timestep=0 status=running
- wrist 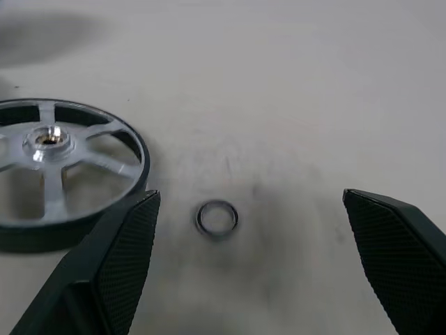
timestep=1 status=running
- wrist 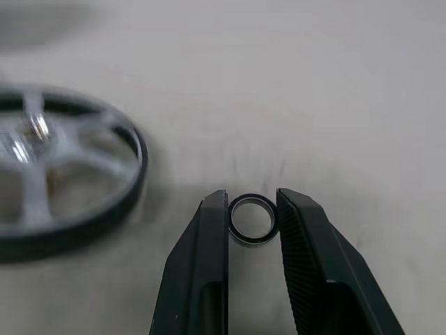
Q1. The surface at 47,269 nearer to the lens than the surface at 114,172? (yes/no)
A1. yes

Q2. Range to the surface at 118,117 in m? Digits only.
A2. 0.135

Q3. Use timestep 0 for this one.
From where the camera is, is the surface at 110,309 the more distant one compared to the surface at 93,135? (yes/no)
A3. no

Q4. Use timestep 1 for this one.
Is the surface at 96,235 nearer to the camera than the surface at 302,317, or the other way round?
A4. surface at 302,317

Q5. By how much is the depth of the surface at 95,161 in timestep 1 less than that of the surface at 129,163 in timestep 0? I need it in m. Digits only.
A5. 0.032

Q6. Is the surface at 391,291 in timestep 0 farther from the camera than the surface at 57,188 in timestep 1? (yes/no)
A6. no

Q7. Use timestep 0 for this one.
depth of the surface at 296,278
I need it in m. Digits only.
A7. 0.114

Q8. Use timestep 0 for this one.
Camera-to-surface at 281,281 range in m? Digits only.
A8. 0.114

